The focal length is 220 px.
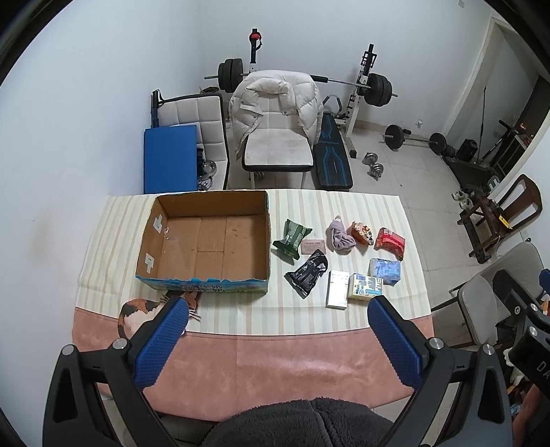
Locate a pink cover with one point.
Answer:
[276,368]

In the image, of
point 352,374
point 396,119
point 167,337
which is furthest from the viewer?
point 396,119

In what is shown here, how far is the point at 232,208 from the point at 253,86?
37.57 inches

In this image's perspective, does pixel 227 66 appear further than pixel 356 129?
No

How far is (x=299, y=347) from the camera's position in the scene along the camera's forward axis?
1.553 feet

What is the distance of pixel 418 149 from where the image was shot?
2207 millimetres

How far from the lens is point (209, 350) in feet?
1.499

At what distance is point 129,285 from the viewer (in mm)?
528

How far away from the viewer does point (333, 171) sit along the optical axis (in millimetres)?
1655

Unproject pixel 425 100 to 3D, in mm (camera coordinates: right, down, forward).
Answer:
(1763, -1474, 1792)

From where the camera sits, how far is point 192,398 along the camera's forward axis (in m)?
0.379

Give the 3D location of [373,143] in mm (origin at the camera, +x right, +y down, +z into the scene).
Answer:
(1094, -904, 2126)

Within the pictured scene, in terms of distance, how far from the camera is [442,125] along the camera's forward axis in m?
2.032

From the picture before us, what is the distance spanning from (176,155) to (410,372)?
116.6cm

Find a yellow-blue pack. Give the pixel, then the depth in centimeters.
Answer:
(366, 286), 53.2 centimeters

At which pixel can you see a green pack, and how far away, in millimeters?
(291, 238), 585 millimeters

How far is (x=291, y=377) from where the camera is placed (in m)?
0.431

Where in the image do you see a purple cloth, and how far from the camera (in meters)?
(339,237), 0.609 meters

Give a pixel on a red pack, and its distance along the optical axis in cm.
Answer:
[390, 242], 61.7 cm

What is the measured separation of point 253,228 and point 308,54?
186.8 centimetres

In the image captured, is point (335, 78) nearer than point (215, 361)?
No

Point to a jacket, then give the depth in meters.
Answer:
(247, 110), 1.269 meters

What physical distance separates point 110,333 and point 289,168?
117.8 centimetres
